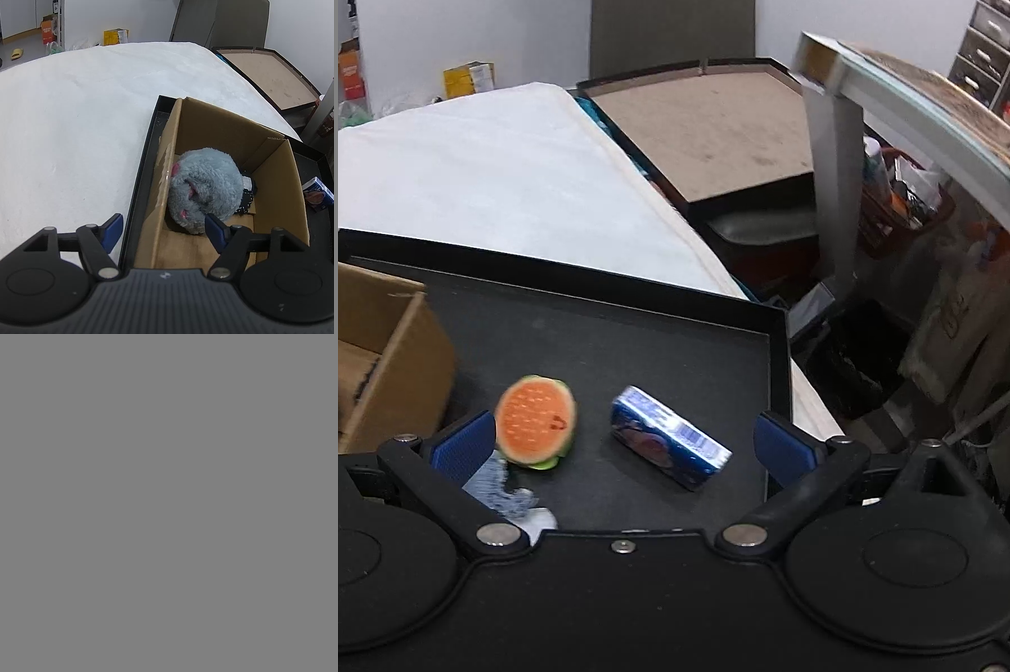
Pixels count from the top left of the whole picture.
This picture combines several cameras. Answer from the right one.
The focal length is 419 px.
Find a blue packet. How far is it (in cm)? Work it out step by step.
Pixel: (668, 436)
Edge pixels: (612, 403), (715, 475)
Apparent size = sqrt((715 - 612)^2 + (475 - 403)^2) = 126 px
True size: about 7.3 cm
Distance = focal length * true size / apparent size = 419 * 7.3 / 126 = 24.3 cm
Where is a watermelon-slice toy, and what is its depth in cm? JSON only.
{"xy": [536, 411], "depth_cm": 25.0}
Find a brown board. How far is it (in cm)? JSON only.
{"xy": [701, 127], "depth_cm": 57.6}
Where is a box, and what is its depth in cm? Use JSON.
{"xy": [398, 348], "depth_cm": 18.9}
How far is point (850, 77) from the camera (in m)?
0.233
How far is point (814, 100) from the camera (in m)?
0.285
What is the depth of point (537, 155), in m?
0.482
